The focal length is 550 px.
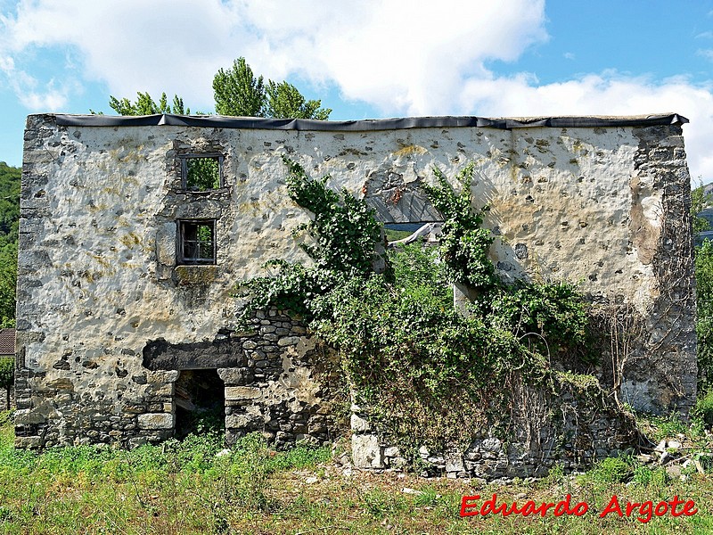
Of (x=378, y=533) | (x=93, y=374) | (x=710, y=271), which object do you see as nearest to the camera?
(x=378, y=533)

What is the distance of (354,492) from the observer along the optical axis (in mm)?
6789

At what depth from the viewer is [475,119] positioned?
9055 mm

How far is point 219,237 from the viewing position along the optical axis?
891 cm

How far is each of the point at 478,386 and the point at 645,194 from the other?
4551 millimetres

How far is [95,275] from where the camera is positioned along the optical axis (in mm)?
8789

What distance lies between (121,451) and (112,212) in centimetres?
376

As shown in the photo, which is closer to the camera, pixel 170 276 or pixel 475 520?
pixel 475 520

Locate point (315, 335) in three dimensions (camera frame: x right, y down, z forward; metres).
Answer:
(-0.64, 1.08, 8.70)

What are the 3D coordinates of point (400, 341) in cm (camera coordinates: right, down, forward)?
(60, 101, 749)

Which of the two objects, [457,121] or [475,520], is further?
[457,121]

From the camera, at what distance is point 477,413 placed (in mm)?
7199

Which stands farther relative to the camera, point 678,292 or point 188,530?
point 678,292

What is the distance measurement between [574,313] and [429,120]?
12.6 ft

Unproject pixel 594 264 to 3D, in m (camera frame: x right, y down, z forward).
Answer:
(3.90, -0.05, 9.03)

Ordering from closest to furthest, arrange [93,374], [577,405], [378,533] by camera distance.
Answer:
[378,533], [577,405], [93,374]

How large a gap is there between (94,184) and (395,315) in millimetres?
5308

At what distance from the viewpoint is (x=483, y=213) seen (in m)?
9.11

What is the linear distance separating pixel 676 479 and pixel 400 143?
617 cm

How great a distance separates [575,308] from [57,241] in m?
8.27

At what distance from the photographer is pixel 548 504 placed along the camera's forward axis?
6.16 metres

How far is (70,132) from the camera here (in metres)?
8.90

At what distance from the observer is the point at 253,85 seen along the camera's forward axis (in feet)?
68.6
